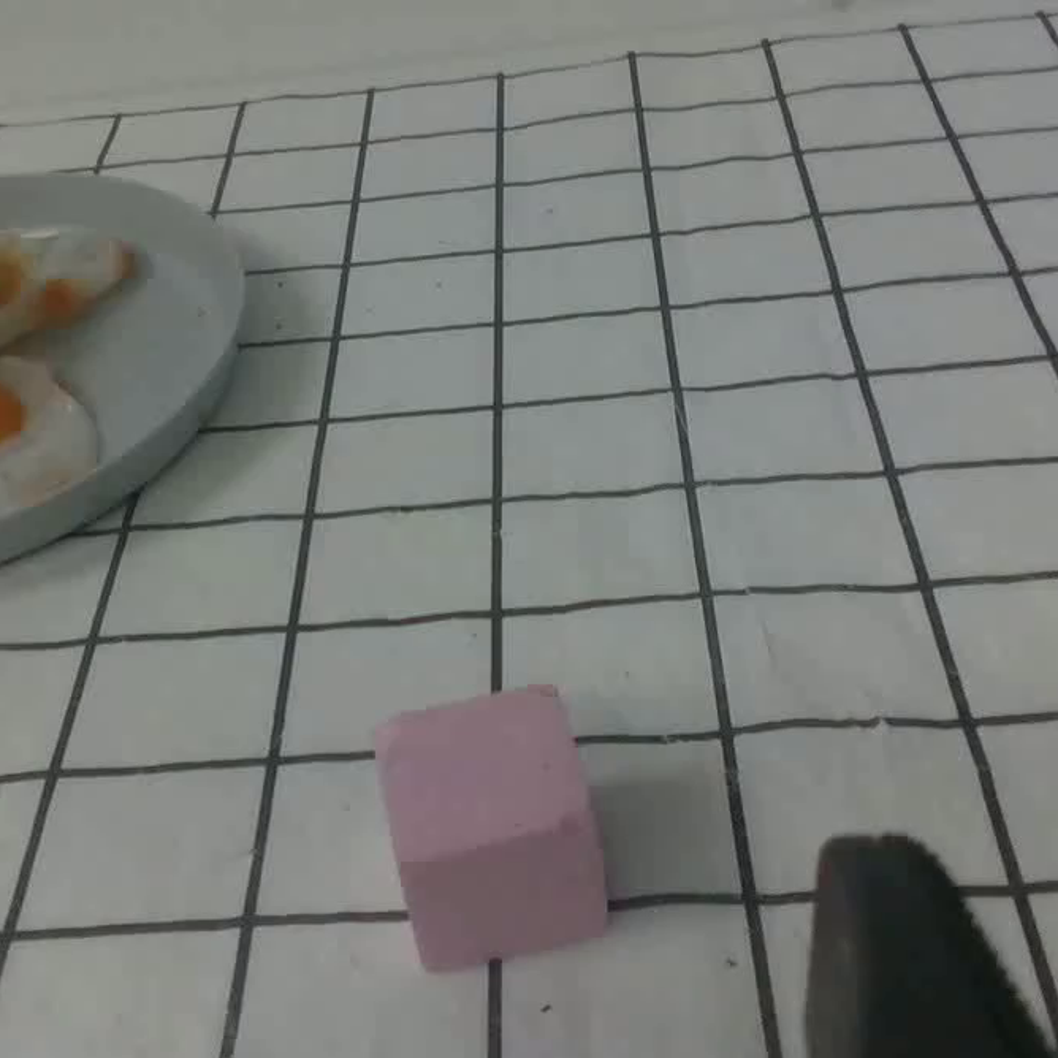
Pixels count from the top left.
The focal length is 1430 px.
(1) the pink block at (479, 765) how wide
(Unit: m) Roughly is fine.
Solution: Maybe 0.03 m.
